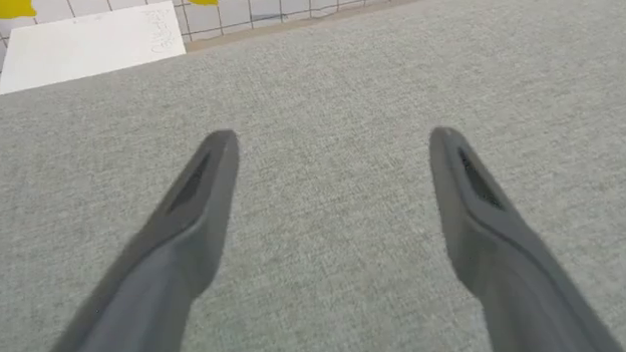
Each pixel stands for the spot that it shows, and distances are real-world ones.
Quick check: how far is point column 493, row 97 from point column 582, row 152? 41 millimeters.
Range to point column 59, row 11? 620 millimeters.
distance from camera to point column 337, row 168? 179 millimeters.
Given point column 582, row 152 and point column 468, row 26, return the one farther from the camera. Point column 468, row 26.
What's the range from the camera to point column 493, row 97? 201 millimeters.
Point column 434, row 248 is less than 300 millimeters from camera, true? Yes.
